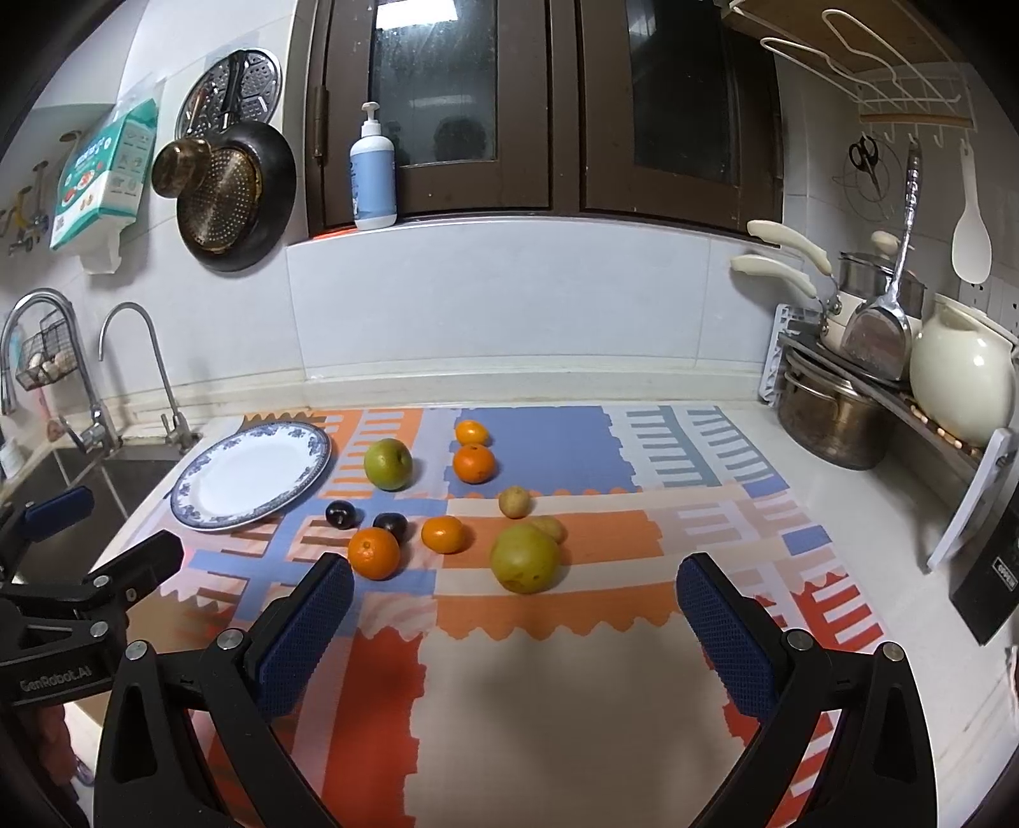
> To line the smooth orange fruit located at (373, 550) up vertically with the tap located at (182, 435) in the picture, must the smooth orange fruit located at (373, 550) slide to the right?
no
> Suppose we store range-from-camera for the tap and the smooth orange fruit located at (373, 550). Which gets the minimum of the two ranges, the smooth orange fruit located at (373, 550) or the tap?
the smooth orange fruit
> Suppose I rotate this shot 90° counterclockwise to make it portrait. Will the tap sit lower or higher in the frame than the green apple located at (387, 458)?
lower
> If they were exactly equal in size, which would fill less of the frame: the smooth orange fruit located at (373, 550) or the tap?
the tap
